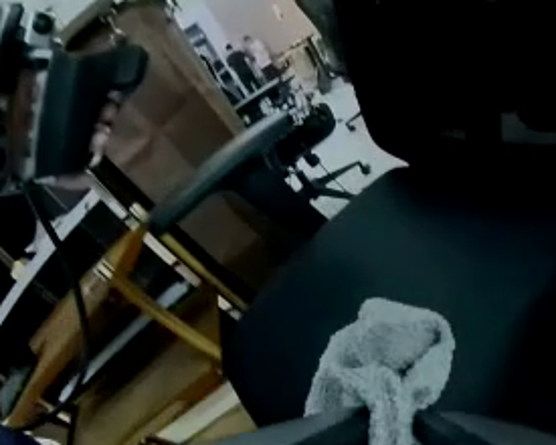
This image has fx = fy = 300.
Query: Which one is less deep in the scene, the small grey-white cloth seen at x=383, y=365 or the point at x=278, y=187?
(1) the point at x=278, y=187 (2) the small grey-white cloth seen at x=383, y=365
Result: 2
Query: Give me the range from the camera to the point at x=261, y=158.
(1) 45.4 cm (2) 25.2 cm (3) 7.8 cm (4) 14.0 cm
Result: 1
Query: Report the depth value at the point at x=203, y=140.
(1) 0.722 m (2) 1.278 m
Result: 1
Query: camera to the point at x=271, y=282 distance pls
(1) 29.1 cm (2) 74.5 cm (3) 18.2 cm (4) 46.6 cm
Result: 4
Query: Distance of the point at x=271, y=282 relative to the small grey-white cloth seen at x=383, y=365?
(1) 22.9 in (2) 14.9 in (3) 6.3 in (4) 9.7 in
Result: 2
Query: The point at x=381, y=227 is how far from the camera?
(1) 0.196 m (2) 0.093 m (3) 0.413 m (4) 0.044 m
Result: 3
